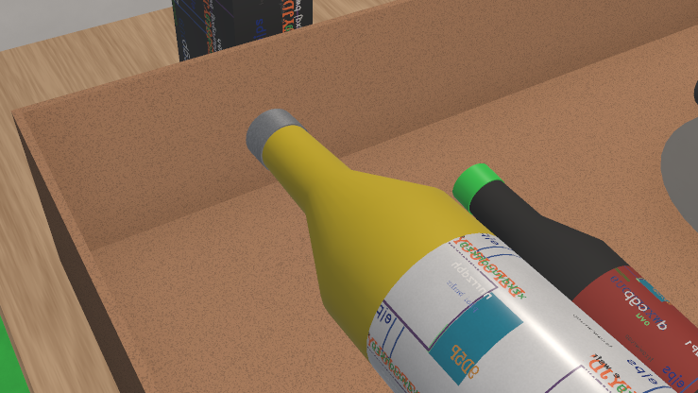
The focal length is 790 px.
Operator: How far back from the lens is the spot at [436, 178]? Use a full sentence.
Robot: The spot at [436, 178] lies at roughly 561 mm from the camera.
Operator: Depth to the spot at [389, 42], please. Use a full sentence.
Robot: The range from the camera to the spot at [389, 42] is 522 mm.
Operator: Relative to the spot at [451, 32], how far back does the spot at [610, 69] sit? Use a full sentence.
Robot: Behind the spot at [451, 32], at a greater camera distance, sits the spot at [610, 69], by 116 mm.
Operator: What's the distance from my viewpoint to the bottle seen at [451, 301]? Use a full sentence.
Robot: The estimated depth of the bottle seen at [451, 301] from the camera is 290 mm.
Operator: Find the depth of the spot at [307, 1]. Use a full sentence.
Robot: Looking through the camera, the spot at [307, 1] is about 506 mm away.
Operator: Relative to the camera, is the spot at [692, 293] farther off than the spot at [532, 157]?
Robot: Nope.
